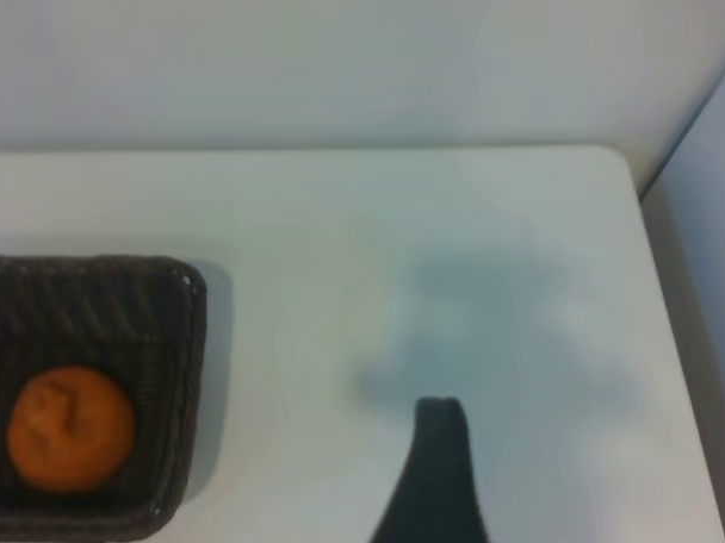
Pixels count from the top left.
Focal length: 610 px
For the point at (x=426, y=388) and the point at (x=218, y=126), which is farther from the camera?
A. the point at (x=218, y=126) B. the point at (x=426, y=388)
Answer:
A.
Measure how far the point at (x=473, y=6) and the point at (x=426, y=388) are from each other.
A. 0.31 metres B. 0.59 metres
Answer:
A.
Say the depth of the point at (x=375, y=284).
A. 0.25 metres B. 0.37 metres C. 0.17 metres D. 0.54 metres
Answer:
D.
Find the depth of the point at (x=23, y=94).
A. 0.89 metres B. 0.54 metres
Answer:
B.
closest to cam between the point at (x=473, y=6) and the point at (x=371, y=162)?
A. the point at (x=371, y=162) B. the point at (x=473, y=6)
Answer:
B.
